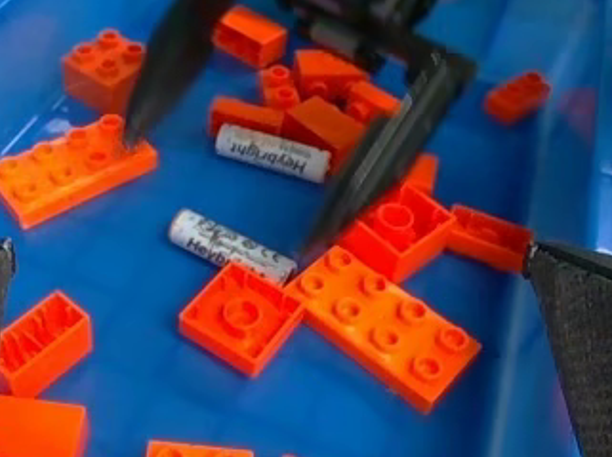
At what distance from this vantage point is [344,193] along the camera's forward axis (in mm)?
254

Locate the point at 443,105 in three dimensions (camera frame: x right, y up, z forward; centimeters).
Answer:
(4.4, 4.0, 25.2)

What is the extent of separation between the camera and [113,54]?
1.034 ft

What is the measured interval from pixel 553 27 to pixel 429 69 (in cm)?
12.4

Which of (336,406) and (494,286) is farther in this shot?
(494,286)

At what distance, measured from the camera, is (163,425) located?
222 mm

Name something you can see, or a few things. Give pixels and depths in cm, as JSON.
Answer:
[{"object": "batteries", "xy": [233, 242], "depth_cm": 26.3}]

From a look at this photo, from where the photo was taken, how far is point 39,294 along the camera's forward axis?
247mm

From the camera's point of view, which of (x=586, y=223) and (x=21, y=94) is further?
(x=21, y=94)

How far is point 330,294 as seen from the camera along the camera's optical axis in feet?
0.829

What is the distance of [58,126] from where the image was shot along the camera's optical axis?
0.990 ft

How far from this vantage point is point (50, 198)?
0.875ft

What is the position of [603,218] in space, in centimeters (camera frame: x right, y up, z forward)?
(8.5, 0.3, 22.8)

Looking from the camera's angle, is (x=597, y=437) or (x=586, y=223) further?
(x=586, y=223)

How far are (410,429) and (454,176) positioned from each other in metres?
0.121

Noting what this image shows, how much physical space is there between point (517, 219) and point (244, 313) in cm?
11.9

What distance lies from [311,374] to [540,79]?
0.615 ft

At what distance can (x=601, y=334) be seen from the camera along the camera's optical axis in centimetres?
8.9
